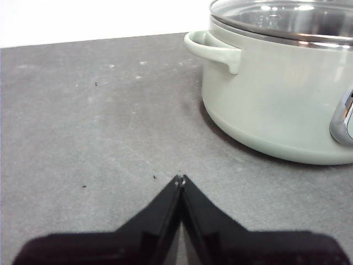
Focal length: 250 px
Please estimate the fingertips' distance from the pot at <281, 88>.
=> The gap is 0.140 m.
